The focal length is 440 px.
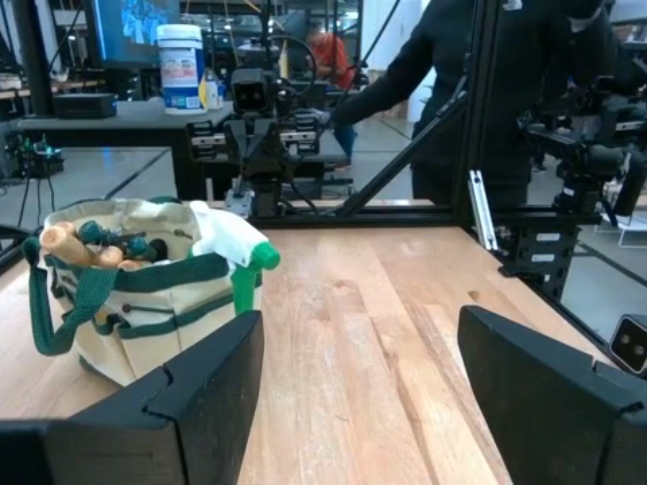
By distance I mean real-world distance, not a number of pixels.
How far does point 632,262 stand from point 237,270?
127.50 inches

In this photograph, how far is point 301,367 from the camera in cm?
41.9

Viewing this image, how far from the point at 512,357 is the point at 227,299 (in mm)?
252

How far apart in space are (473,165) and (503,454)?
2.418 ft

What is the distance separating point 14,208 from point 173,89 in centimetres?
315.0

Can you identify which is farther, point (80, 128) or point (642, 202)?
point (642, 202)

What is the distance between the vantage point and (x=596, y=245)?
3039mm

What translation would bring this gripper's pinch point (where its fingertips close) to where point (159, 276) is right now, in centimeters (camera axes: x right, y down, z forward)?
(-11.7, 0.3, 17.8)

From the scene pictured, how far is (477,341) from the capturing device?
0.096 meters

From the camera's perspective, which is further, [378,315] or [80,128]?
[80,128]

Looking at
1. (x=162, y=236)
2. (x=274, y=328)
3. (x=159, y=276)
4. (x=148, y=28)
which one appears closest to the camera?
(x=159, y=276)

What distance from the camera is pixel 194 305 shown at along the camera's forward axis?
300 millimetres

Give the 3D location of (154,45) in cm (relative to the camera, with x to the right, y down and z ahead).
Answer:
(-46.0, -53.6, 117.6)

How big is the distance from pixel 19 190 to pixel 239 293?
4.490m

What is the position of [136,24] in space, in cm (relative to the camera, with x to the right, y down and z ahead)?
(-46.0, -53.5, 106.3)

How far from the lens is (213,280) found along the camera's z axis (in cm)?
30.0

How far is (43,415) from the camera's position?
0.349 meters

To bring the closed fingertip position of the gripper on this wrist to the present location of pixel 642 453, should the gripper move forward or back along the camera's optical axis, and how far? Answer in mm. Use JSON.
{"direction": "back", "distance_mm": 56}

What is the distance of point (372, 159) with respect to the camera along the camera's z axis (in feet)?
15.384

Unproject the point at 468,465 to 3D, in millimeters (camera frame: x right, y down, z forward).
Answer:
(106, 163, 316)

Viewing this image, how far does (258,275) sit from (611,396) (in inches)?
9.44

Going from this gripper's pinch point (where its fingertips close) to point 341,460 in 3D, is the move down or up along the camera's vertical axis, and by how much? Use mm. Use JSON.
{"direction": "down", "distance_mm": 140}

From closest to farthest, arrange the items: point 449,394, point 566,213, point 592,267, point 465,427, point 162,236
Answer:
point 465,427 → point 449,394 → point 162,236 → point 566,213 → point 592,267

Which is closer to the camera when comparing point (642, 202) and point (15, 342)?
point (15, 342)

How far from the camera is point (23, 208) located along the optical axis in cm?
313.9

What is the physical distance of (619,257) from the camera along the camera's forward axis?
2.838 metres

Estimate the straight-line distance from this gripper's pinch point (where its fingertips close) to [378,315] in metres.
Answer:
0.409
